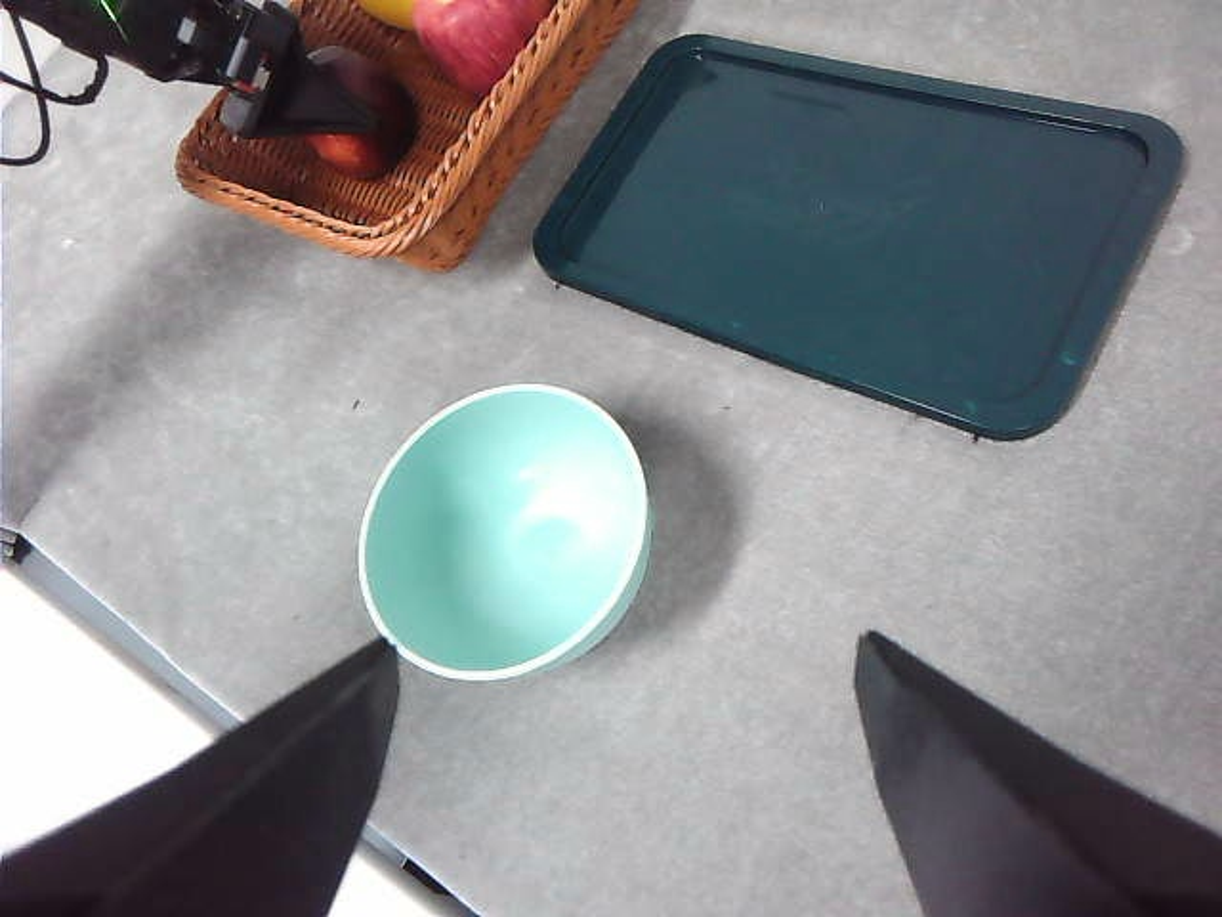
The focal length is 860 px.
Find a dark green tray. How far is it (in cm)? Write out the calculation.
Location: (869, 218)
Endpoints: (612, 115), (1123, 297)
Size in pixels = √((1123 − 612)² + (297 − 115)²) = 542 px
Physical size ≈ 27.0 cm
Depth = focal length × physical size / size in pixels = 860 × 27.0 / 542 = 42.8 cm
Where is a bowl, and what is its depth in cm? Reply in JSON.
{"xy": [506, 526], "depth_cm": 37.1}
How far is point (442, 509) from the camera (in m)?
0.355
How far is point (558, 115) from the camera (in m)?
0.490
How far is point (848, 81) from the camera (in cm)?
43.1
